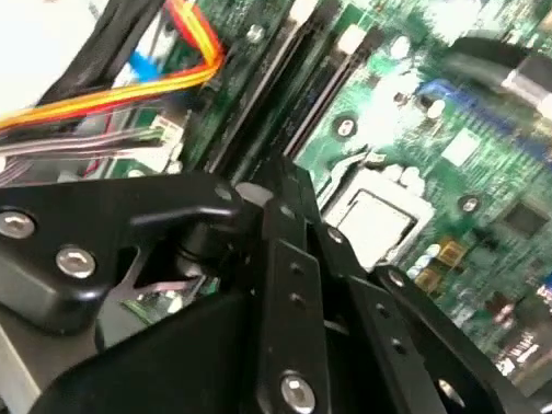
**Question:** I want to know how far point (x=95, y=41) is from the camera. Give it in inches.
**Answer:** 4.8 in

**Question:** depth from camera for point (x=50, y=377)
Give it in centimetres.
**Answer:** 6.4 cm

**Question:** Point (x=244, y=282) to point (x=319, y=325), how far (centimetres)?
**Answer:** 2.3 cm

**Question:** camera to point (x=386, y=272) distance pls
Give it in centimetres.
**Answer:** 12.9 cm

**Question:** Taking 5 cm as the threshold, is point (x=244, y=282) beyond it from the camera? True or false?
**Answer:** True

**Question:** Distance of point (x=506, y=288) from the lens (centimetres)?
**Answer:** 24.3 cm

